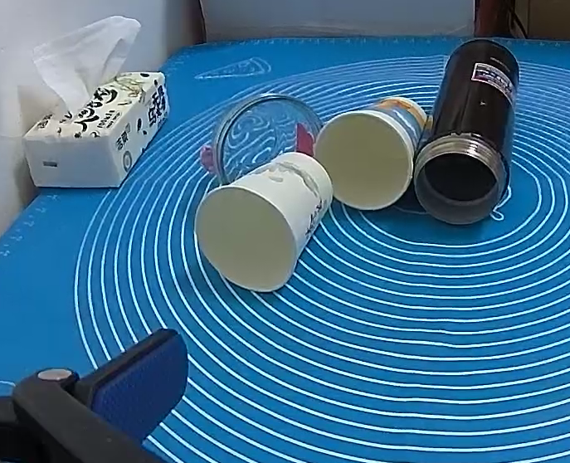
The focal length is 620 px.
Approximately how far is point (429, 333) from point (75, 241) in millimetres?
270

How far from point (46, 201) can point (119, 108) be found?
10.0 centimetres

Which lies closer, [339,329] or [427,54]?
[339,329]

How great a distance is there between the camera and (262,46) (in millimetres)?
744

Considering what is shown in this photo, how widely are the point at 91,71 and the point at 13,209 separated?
0.14 metres

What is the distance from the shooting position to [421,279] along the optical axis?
0.37 meters

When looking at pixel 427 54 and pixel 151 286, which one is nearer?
pixel 151 286

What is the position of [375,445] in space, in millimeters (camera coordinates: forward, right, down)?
(280, 40, 101)

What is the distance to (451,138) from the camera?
1.262 feet

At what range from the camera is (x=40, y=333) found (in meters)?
0.37

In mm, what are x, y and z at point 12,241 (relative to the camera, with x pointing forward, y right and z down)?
(461, -218, 11)

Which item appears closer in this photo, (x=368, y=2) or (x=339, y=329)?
(x=339, y=329)

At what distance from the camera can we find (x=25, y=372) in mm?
347

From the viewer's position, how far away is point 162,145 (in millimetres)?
560

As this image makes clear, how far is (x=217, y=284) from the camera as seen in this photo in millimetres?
393

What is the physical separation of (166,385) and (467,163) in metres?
0.30

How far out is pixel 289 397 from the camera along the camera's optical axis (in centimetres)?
31.3

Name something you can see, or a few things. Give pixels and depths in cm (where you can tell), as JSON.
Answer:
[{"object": "blue mat", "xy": [558, 311], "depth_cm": 32.7}, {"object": "black flask", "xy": [467, 145], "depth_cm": 37.6}, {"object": "white paper cup", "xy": [264, 220], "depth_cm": 35.2}, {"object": "tissue pack", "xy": [98, 137], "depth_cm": 47.7}, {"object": "clear glass", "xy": [260, 133]}]
